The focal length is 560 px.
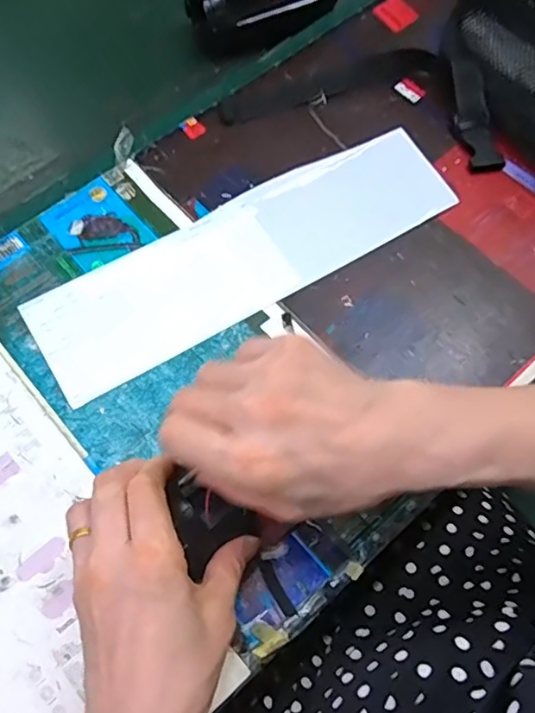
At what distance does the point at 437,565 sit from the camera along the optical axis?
0.489 meters

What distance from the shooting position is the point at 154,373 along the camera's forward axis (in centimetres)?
42.4

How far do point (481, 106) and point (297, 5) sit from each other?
20.0 cm

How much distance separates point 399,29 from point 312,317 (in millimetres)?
348

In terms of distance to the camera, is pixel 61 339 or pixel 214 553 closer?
pixel 214 553

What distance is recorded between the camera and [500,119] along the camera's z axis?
52.8 cm

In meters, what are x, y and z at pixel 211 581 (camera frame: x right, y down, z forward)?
(-0.031, 0.123, 0.299)

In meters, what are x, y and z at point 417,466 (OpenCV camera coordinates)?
(0.075, 0.056, 0.282)

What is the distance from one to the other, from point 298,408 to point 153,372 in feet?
0.598

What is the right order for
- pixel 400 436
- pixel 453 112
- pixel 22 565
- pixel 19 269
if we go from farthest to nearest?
pixel 453 112
pixel 19 269
pixel 22 565
pixel 400 436

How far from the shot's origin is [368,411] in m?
0.281

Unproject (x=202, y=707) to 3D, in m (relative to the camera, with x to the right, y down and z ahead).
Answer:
(-0.031, 0.166, 0.254)

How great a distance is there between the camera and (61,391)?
1.354 feet

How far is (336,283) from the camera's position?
46.6 centimetres

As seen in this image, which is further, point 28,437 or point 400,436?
point 28,437

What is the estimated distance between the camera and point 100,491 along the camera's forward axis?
0.295m

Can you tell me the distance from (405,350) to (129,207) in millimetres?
262

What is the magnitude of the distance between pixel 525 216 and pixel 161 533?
0.405m

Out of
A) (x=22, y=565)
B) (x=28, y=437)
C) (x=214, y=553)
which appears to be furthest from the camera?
(x=28, y=437)

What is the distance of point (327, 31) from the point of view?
1.944 ft

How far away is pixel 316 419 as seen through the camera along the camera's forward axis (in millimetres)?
274

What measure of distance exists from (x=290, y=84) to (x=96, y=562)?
47.5cm

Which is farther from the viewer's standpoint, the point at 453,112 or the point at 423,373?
the point at 453,112
